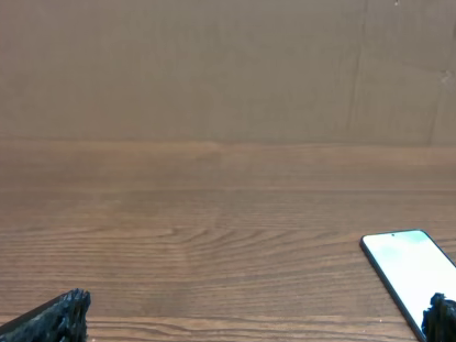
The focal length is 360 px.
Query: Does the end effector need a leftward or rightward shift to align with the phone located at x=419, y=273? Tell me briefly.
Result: Right, that's it.
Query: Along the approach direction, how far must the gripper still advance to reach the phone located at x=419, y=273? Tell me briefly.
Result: Around 19.4 centimeters forward.
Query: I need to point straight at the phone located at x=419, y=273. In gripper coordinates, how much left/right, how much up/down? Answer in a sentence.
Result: Move 14.7 centimeters right and 14.6 centimeters down.
